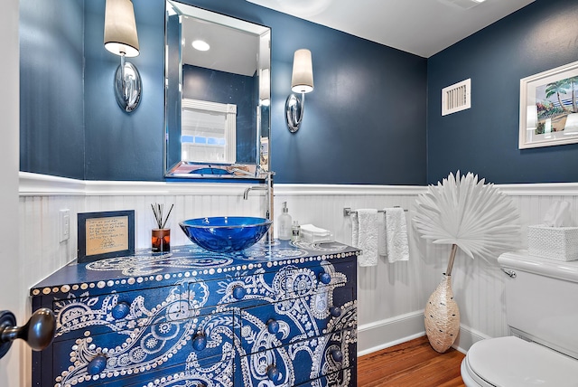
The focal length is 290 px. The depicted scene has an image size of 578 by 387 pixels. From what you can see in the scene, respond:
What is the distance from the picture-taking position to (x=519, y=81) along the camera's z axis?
1.84m

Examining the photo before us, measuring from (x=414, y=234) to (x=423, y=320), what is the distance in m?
0.70

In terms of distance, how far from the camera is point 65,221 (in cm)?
116

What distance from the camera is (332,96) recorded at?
6.68 ft

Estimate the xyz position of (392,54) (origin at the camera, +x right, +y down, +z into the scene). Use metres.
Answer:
(0.81, -1.09, 2.27)

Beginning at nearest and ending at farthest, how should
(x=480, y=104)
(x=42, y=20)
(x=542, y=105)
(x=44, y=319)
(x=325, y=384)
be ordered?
(x=44, y=319) < (x=42, y=20) < (x=325, y=384) < (x=542, y=105) < (x=480, y=104)

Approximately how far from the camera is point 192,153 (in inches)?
63.2

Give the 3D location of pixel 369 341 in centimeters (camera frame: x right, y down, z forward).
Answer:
(59, 108, 212)

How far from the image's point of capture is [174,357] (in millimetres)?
1090

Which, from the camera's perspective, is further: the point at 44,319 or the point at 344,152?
the point at 344,152

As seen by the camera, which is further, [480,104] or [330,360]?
[480,104]

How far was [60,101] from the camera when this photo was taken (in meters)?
1.13

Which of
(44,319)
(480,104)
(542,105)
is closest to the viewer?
(44,319)

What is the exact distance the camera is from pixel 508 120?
190cm

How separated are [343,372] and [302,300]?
47cm

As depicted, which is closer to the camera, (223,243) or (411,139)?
(223,243)

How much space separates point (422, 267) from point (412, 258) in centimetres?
14

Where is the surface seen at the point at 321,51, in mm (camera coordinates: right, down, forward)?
(220, -971, 1992)

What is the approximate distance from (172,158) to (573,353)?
7.04 ft

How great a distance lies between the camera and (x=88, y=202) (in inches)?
55.1

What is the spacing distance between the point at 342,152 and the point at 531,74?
123cm

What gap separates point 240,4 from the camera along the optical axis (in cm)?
173

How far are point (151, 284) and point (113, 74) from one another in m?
1.06
